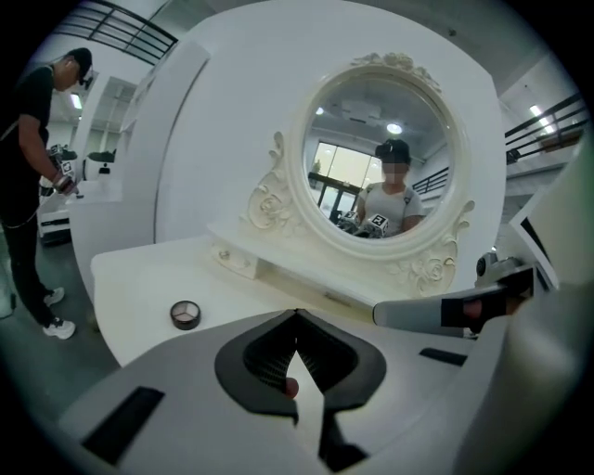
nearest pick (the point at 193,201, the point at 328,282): the point at 328,282
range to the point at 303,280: 41.2 cm
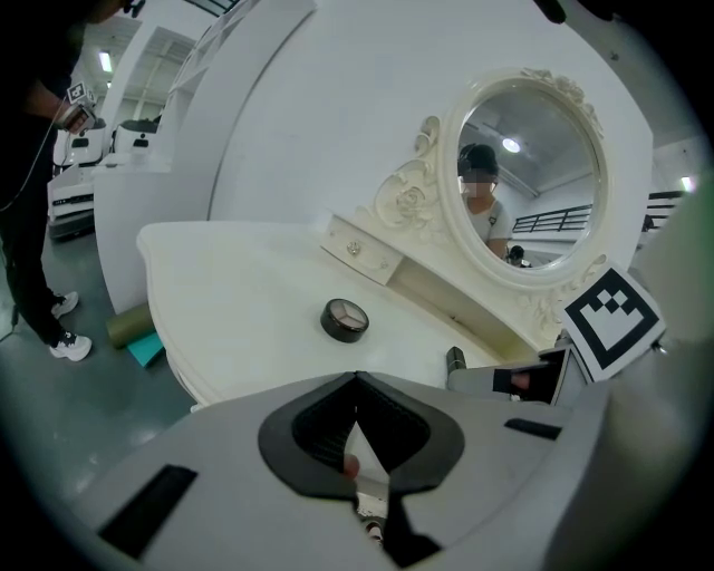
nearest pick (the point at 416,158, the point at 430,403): the point at 430,403
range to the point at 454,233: 34.6 cm
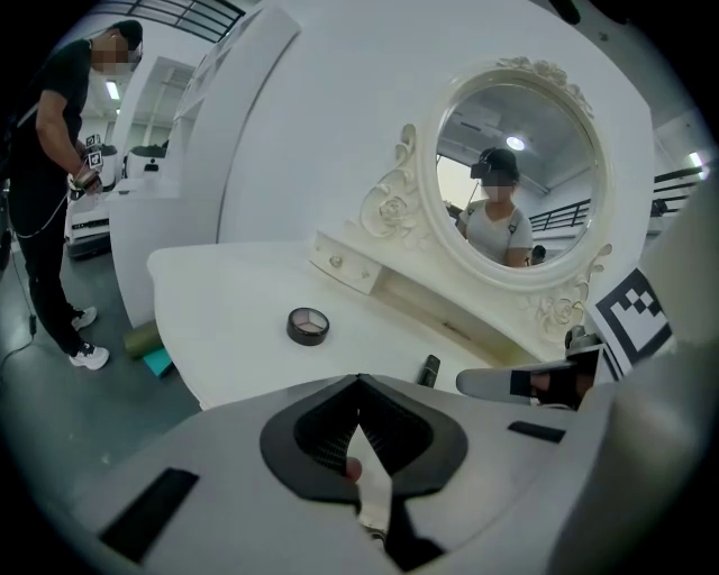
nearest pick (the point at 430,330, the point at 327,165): the point at 430,330
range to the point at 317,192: 49.2 cm
